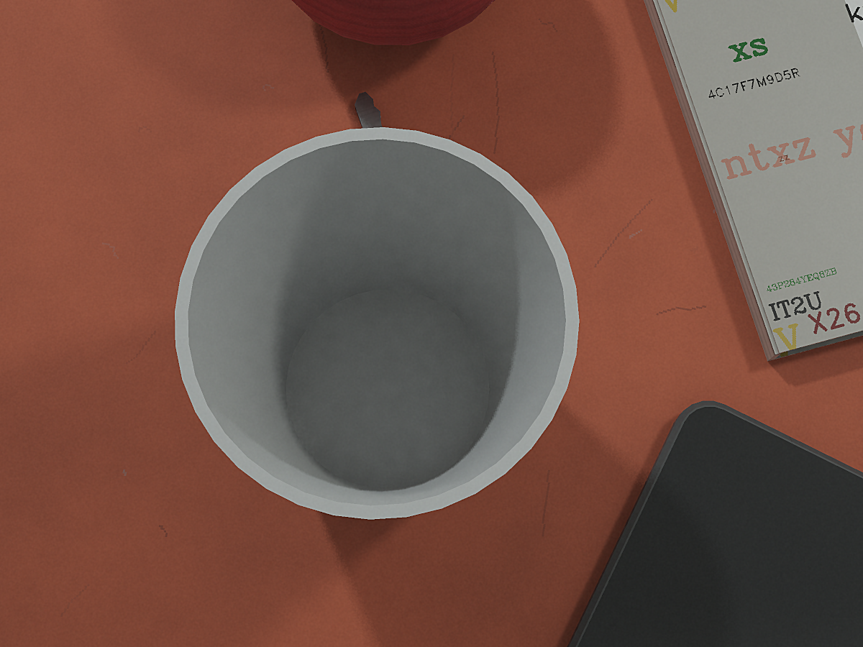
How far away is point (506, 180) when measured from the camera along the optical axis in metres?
0.309

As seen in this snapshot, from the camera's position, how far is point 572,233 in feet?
1.299

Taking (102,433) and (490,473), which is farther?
(102,433)

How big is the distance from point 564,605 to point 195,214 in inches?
6.14

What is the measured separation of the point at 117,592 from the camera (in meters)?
0.370

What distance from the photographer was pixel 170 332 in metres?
0.388

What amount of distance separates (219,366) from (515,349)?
0.078m

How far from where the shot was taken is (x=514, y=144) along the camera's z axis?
0.403 metres

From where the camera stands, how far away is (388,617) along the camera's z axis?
1.210 ft

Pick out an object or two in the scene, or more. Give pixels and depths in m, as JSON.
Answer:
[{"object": "cup", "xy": [376, 323], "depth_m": 0.385}]

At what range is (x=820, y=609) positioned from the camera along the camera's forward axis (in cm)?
36.2

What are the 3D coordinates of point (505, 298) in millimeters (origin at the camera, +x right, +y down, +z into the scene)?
(19, -6, 347)

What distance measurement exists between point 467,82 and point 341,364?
0.316 ft

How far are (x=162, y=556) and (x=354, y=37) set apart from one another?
0.156m

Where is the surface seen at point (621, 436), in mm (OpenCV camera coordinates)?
(54, 32, 381)

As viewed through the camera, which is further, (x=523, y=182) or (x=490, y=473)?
(x=523, y=182)

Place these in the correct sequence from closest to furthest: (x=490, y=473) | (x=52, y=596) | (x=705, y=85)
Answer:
(x=490, y=473)
(x=52, y=596)
(x=705, y=85)

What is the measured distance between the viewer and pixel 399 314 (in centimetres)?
38.6
